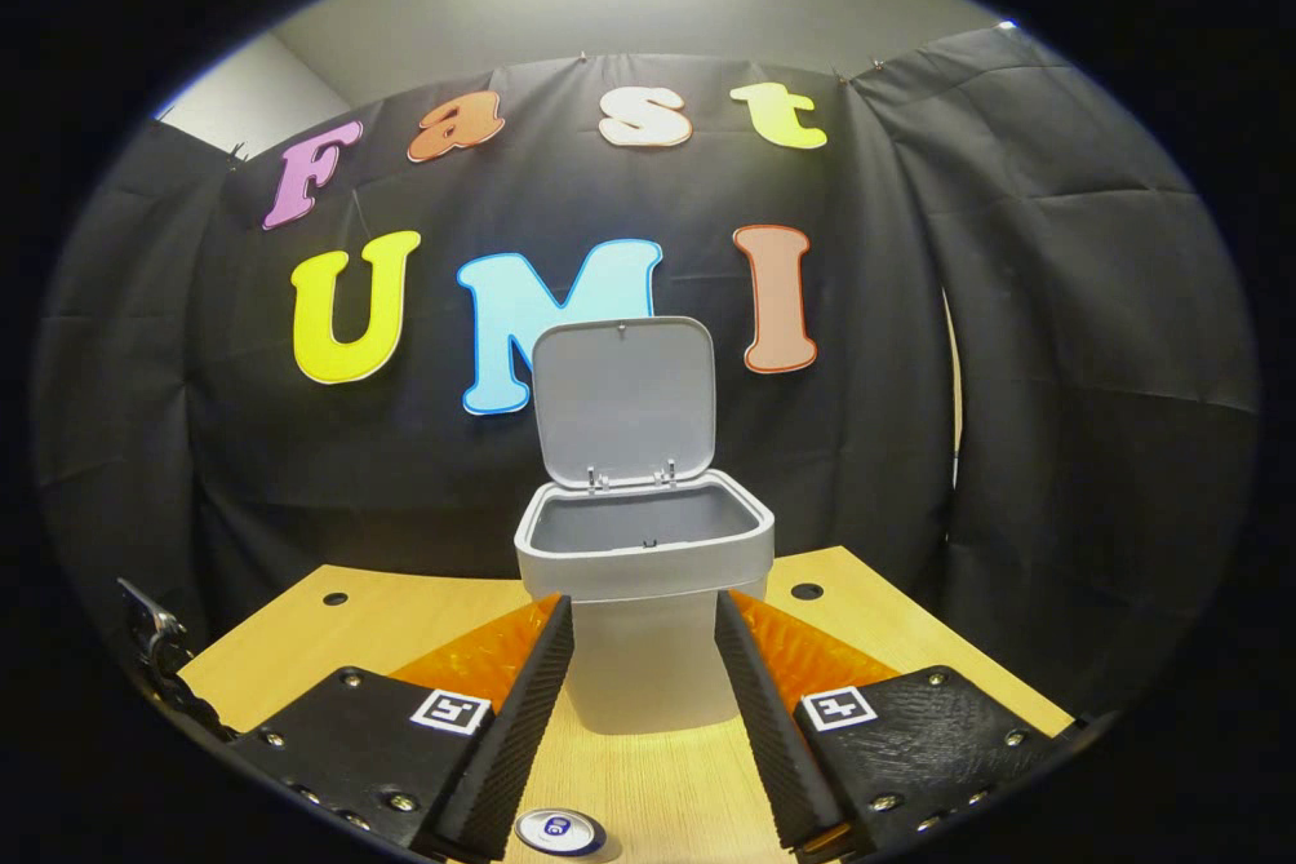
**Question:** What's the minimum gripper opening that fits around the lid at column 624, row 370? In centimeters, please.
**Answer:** About 19.2 centimeters.

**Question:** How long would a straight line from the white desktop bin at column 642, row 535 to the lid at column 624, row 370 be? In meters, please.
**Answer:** About 0.213 meters.

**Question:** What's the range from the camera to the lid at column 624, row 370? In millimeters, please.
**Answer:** About 421 millimeters.

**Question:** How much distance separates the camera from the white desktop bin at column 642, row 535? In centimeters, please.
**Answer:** About 45.9 centimeters.

